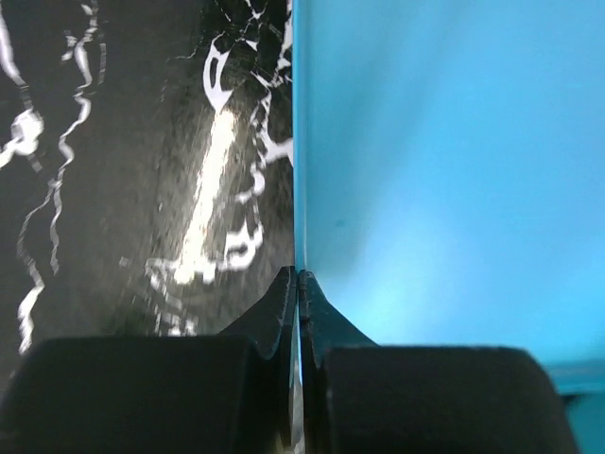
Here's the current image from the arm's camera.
Question: What's the depth of the point at [385, 310] in this frame?
Options: 14.4 inches | 31.4 inches | 6.6 inches
Answer: 6.6 inches

Question: What is the distance between the camera and the point at [493, 238]?
Options: 6.2 inches | 3.1 inches | 1.5 inches | 0.8 inches
Answer: 6.2 inches

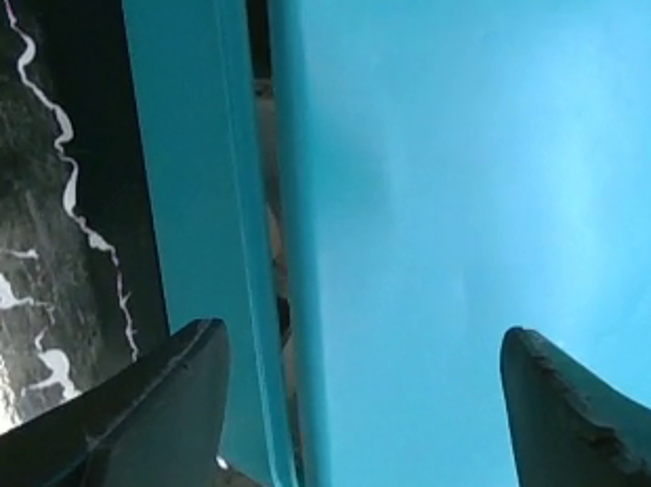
Question: What's the depth of the point at [439, 322] in this frame?
Options: 8.0 inches | 15.6 inches | 30.3 inches | 4.1 inches
Answer: 8.0 inches

Question: What is the distance between the camera and the point at [628, 450]?
Options: 3.4 inches | 1.6 inches
Answer: 3.4 inches

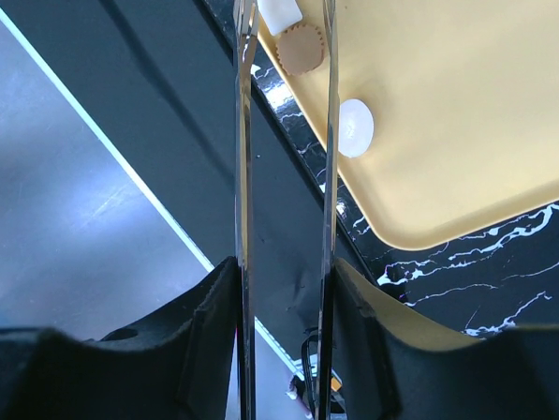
Question: What's the depth of the point at [178, 209] in this frame?
Options: 6.1 inches | 12.4 inches
Answer: 12.4 inches

Question: What is the distance between the camera and the point at [498, 265]?
Options: 11.6 inches | 17.2 inches | 25.5 inches | 7.8 inches
Answer: 11.6 inches

